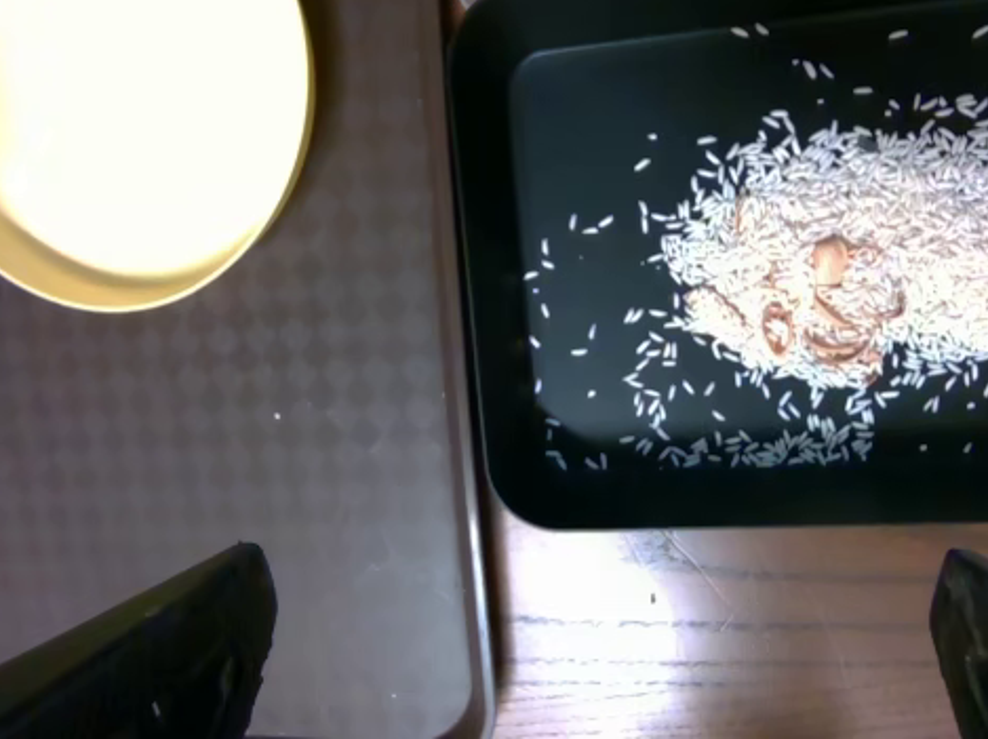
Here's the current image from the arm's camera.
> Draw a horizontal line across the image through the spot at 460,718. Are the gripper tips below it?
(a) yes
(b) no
(b)
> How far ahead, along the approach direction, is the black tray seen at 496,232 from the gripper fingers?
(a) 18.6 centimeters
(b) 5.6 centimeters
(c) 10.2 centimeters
(a)
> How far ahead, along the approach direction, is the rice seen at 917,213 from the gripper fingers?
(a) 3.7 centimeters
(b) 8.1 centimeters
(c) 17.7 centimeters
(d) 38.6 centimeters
(c)
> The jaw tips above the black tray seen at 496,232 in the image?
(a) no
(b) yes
(a)
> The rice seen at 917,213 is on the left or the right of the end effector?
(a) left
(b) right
(b)
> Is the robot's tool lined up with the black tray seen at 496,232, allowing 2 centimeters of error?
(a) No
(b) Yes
(a)
